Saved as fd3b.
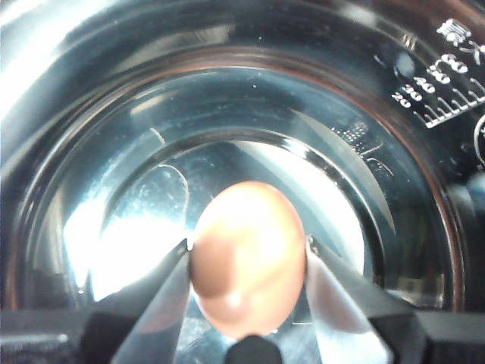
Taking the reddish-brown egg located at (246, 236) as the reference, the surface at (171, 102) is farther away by 1.7 in.
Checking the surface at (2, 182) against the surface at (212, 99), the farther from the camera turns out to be the surface at (212, 99).
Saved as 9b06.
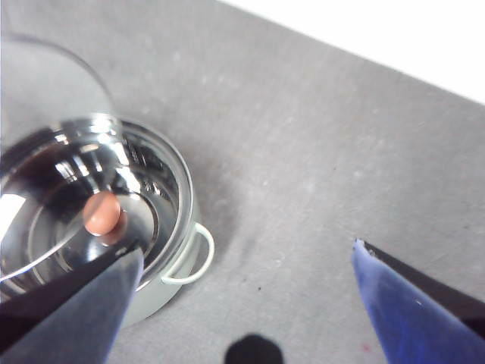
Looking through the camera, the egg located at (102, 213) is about 16.6 in away.
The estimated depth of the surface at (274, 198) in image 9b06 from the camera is 21.6 in.
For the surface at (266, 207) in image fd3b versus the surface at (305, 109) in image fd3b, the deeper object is the surface at (305, 109) in image fd3b.
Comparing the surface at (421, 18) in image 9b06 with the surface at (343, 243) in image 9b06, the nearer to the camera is the surface at (343, 243) in image 9b06.
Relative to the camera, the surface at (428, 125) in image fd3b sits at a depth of 5.1 in.
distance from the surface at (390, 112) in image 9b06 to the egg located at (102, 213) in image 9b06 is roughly 20.9 in
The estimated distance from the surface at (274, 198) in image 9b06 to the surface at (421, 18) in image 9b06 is 16.6 in.
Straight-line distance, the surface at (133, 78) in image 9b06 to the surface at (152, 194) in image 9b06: 10.8 in.
